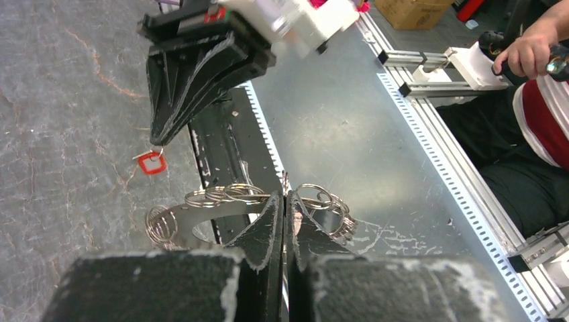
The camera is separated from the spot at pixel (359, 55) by 0.730 metres.
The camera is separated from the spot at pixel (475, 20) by 3.588 metres.
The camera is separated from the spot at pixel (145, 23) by 0.236 metres.
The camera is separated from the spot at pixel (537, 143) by 0.706 metres.
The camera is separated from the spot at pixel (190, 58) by 0.242 metres.
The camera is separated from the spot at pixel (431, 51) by 2.764 metres.
